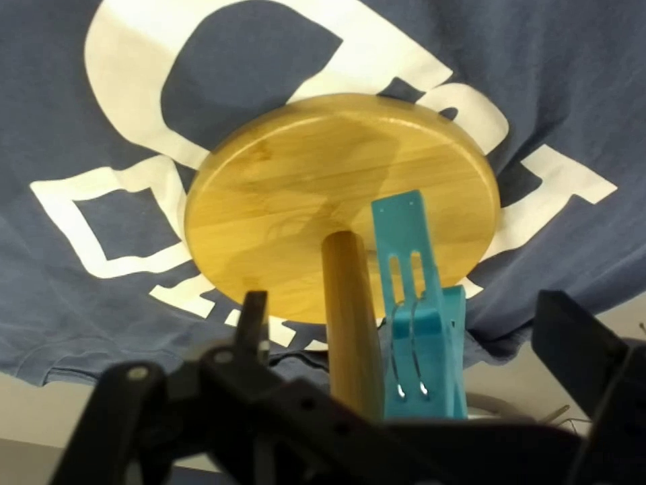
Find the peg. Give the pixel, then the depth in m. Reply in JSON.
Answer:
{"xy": [399, 226], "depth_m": 0.214}

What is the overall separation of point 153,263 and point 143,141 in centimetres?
9.0

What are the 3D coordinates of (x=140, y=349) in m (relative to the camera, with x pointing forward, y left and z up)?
(0.355, 0.133, -0.078)

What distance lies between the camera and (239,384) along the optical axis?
4.09 inches

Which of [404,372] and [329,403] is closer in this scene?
[329,403]

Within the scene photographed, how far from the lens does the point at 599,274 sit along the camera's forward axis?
1.021 feet

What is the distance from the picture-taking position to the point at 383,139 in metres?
0.213

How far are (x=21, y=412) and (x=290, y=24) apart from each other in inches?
17.22

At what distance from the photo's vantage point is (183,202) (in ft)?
0.824

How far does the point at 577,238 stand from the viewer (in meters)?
0.285

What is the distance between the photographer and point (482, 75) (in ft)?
0.673

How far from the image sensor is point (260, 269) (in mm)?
273

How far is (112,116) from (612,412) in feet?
0.669

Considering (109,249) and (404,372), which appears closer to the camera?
(404,372)

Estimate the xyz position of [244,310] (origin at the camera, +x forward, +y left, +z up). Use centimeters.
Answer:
(13.9, 2.2, -1.9)

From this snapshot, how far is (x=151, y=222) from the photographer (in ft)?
0.856

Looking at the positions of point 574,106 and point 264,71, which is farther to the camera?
point 574,106

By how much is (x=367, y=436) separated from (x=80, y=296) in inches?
10.87
